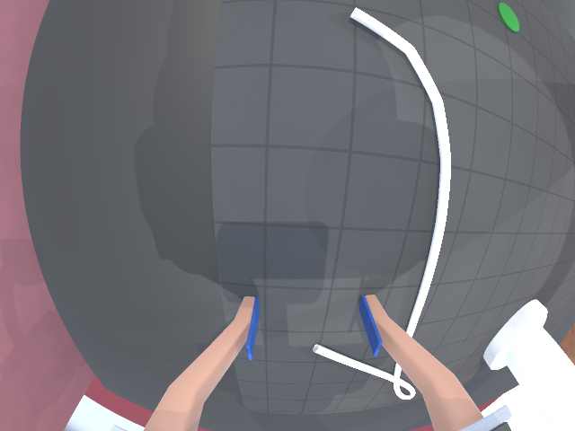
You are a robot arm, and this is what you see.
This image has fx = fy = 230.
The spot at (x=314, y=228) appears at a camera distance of 10 cm.
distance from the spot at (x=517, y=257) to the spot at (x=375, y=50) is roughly 17 cm
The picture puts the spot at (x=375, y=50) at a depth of 7 cm.
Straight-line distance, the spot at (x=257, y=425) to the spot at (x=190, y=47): 34 cm.
